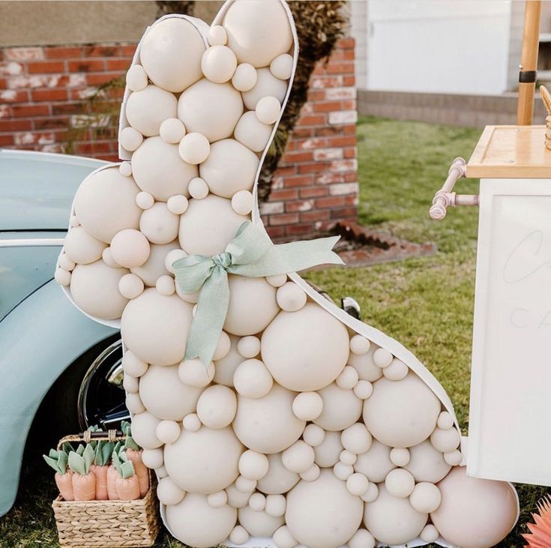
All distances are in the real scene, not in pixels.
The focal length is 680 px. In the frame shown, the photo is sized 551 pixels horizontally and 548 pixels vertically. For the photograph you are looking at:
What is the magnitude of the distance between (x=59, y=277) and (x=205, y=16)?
3116mm

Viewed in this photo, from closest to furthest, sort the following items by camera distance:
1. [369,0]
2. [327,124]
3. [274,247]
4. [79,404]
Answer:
[274,247]
[79,404]
[327,124]
[369,0]

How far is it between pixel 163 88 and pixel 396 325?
213 centimetres

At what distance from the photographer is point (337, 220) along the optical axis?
4.97 meters

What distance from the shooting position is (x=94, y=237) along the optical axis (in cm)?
170

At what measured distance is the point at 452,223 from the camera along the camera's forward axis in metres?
5.25

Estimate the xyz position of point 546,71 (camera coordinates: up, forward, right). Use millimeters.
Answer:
(2913, 9727, 3906)

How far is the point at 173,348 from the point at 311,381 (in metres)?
0.35

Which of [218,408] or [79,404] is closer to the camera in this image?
[218,408]

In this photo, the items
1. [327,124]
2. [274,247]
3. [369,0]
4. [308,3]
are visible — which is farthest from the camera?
[369,0]

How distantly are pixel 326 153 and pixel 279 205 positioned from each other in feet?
1.63

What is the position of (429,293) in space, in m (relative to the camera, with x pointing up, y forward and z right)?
(-0.11, 3.86, 0.88)

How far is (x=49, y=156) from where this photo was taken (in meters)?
2.47

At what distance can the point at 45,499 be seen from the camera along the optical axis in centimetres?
218

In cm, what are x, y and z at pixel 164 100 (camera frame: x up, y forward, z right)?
(42, 162, -27)

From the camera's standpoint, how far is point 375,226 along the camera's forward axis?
520 cm

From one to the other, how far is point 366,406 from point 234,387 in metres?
0.34

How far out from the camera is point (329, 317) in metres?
1.67

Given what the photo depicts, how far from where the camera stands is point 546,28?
966 cm

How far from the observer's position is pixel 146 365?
5.77 feet

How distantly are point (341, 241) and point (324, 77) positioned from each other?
45.2 inches

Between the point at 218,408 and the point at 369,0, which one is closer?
the point at 218,408

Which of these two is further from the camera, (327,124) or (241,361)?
(327,124)
